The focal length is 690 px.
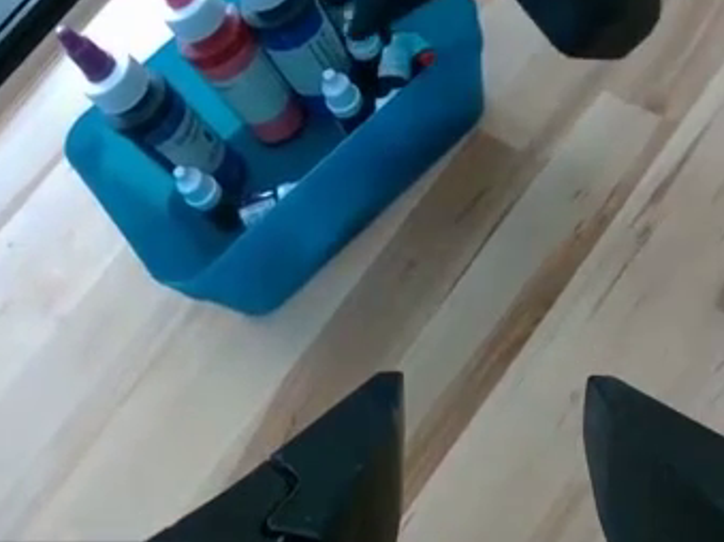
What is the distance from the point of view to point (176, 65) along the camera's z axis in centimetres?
38.0

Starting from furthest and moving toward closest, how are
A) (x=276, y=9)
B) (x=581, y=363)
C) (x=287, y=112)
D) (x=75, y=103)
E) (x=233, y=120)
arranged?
1. (x=75, y=103)
2. (x=233, y=120)
3. (x=287, y=112)
4. (x=276, y=9)
5. (x=581, y=363)

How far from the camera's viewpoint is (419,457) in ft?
0.98

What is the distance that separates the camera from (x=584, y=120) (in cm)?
33.6

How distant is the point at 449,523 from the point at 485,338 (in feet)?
0.27

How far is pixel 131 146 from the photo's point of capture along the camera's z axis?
37.1 cm

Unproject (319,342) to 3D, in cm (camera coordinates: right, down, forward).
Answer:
(-2.0, 3.5, 33.9)

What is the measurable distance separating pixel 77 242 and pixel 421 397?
23.1cm

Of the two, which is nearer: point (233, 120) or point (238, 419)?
point (238, 419)

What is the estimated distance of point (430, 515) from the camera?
28.8 centimetres

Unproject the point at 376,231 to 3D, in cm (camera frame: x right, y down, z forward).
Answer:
(0.9, -2.0, 35.2)

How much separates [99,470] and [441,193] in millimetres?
218

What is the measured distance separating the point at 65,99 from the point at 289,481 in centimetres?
46.2

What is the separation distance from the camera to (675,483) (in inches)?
2.78

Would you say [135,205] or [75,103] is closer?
[135,205]

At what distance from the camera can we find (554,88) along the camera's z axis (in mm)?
349

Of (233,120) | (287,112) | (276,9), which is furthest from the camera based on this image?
(233,120)

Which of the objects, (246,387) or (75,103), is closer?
(246,387)

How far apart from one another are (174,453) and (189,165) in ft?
0.46

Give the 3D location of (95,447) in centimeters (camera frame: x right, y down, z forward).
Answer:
(-13.2, 8.9, 36.1)

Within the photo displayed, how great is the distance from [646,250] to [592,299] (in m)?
0.03

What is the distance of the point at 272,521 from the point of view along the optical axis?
0.06m

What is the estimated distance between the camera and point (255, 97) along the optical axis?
35.9cm
